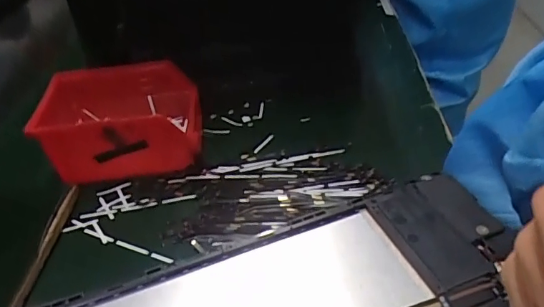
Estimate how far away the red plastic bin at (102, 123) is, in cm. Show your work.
Edges: (24, 133), (200, 110)
Physical size ≈ 17.8 cm
Size in pixels = √((200 − 24)² + (133 − 110)²) = 177 px
Focal length ≈ 470 px
Distance from the camera = focal length × physical size ÷ size in pixels = 470 × 17.8 ÷ 177 = 47.3 cm
